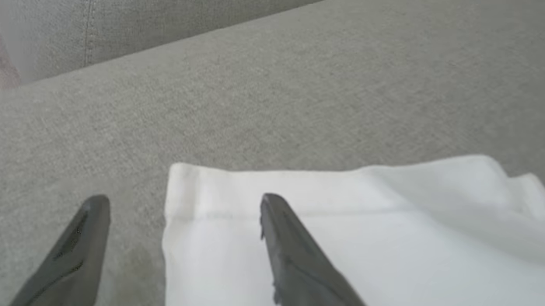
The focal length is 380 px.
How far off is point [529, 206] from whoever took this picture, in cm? 15.5 cm.
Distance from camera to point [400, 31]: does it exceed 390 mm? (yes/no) No.
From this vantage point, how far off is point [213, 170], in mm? 140 mm.
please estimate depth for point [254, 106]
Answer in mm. 171 mm.
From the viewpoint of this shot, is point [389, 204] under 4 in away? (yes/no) No.
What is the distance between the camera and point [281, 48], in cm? 20.7 cm.
